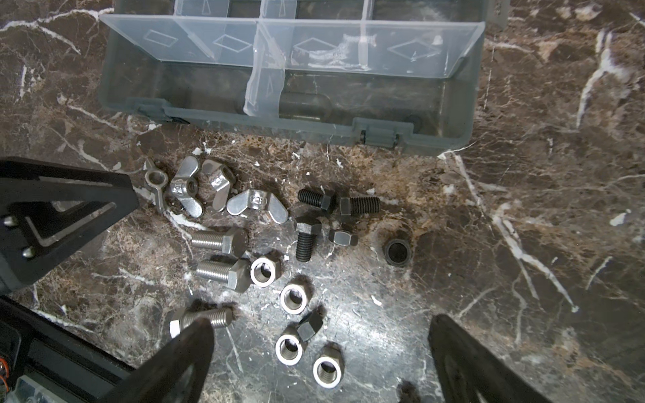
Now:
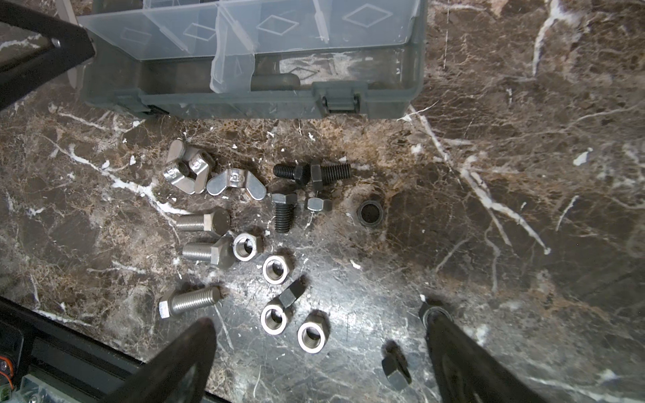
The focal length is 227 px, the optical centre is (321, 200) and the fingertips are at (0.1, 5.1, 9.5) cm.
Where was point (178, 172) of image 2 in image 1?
[197, 186]
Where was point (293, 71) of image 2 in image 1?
[325, 92]
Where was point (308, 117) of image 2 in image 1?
[338, 143]
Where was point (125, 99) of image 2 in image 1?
[147, 108]
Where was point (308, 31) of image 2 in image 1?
[348, 56]
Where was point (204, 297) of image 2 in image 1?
[216, 318]
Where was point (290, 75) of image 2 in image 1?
[321, 96]
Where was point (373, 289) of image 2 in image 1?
[393, 328]
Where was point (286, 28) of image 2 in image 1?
[324, 50]
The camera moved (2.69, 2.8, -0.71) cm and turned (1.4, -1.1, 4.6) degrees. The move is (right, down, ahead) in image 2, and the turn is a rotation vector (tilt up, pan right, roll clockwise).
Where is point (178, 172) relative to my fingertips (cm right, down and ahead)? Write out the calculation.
Match in image 1: (197, 186)
Lens distortion: small
With the camera's turn undone = (197, 186) rotated by (-1.4, 1.1, -4.6) degrees = (202, 201)
Disparity in y = 201 - 172 = 29 px
Pixels from centre = 201 - 200 = 1 px
Depth = (focal length · move down - pixels from centre · move ahead) / disparity = (227 · 2.8 - 1 · (-0.71)) / 29 = (635.6 - (-0.71)) / 29 = 636.31 / 29 = 21.9 cm
Right of the camera ≈ -13.7 cm
Down from the camera ≈ -2.5 cm
Offset = (right, down, depth) - fingertips = (-13.7, -2.5, 21.9) - (0.1, 5.1, 9.5) = (-13.8, -7.6, 12.4) cm
Between the fingers? no
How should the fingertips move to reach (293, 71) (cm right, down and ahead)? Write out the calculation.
Match in image 1: (325, 92)
Lens distortion: small
With the camera's turn undone = (325, 92) rotated by (-1.4, 1.1, -4.6) degrees = (321, 99)
Disparity in x = 321 - 293 = 28 px
Pixels from centre = 321 - 321 = 0 px
Depth = (focal length · move right - pixels from centre · move ahead) / disparity = (227 · 2.69 - 0 · (-0.71)) / 28 = (610.63 - 0) / 28 = 610.63 / 28 = 21.8 cm
Right of the camera ≈ -2.6 cm
Down from the camera ≈ -11.5 cm
Offset = (right, down, depth) - fingertips = (-2.6, -11.5, 21.8) - (0.1, 5.1, 9.5) = (-2.7, -16.6, 12.3) cm
Between the fingers? no
